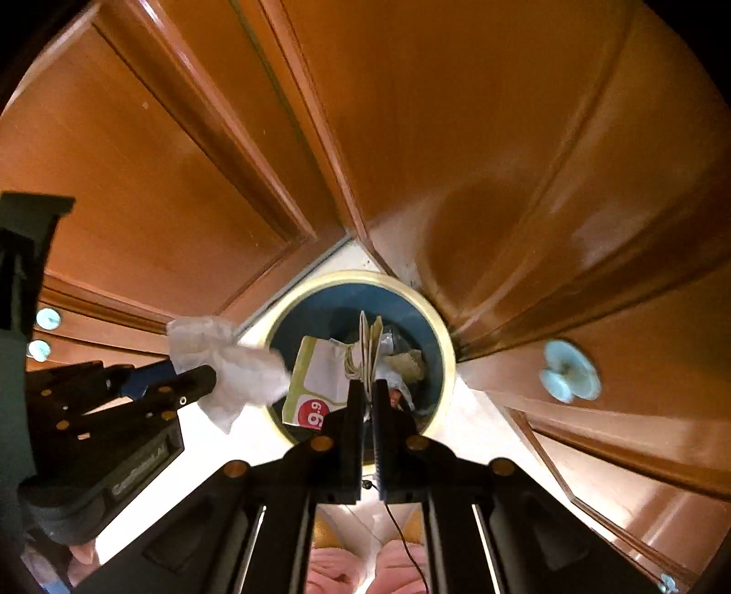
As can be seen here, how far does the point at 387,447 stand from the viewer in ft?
0.264

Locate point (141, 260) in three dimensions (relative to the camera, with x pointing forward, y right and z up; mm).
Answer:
(236, -252, 59)

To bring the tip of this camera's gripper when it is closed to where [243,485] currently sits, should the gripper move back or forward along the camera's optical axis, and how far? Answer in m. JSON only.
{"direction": "back", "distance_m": 0.071}

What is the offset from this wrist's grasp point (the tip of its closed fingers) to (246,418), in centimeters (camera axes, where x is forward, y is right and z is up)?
(41.3, -26.3, -19.3)

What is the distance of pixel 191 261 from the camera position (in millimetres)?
300

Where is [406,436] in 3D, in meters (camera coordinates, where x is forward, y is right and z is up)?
(0.087, 0.013, -0.041)

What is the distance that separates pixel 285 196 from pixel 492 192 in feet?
0.971

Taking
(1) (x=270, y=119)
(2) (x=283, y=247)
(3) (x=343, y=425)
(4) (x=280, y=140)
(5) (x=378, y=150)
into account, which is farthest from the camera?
(2) (x=283, y=247)

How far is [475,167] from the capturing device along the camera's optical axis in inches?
3.69

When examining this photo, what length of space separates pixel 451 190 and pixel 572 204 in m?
0.070

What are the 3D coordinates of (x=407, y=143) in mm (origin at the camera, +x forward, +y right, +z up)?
(123, 21, 87)

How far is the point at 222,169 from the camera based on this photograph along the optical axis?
0.764 ft

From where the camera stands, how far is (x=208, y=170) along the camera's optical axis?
0.221 m

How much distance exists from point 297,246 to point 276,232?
62mm

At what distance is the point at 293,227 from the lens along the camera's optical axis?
0.389 metres

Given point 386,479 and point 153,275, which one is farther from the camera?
point 153,275

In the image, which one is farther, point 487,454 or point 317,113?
point 487,454

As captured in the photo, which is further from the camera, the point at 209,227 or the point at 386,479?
the point at 209,227

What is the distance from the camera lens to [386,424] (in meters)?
0.093

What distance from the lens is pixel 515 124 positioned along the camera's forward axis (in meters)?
0.060

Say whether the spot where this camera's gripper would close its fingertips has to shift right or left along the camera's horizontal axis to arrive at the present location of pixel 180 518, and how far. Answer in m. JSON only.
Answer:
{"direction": "left", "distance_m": 0.045}

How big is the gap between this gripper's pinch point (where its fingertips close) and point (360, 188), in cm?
19.3

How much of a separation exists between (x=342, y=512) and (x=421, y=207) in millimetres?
593

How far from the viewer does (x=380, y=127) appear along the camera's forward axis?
0.433ft

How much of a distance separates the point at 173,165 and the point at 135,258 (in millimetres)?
115

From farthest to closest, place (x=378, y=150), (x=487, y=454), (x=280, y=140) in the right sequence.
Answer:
1. (x=487, y=454)
2. (x=280, y=140)
3. (x=378, y=150)

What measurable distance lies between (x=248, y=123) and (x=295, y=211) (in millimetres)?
163
